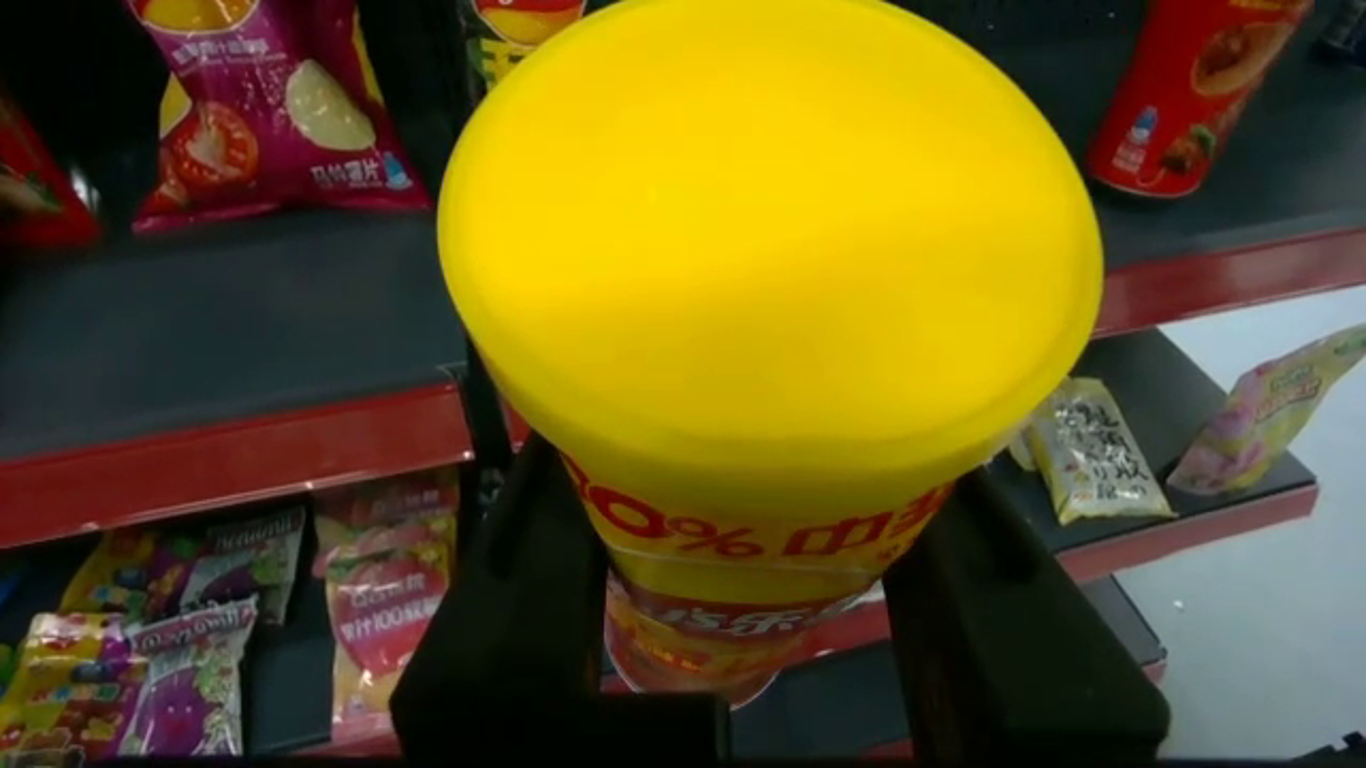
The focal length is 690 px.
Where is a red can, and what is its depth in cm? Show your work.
Position in the image: (1211, 41)
Edges: (1138, 48), (1241, 113)
Apparent size = √((1241 − 1138)² + (113 − 48)²) = 122 px
Physical size ≈ 6.7 cm
Distance = focal length × physical size ÷ apparent size = 690 × 6.7 ÷ 122 = 37.9 cm
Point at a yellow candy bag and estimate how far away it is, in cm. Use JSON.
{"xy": [1277, 393], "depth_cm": 70.4}
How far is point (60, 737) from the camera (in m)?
0.595
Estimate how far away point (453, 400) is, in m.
0.323
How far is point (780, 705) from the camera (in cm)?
98.5
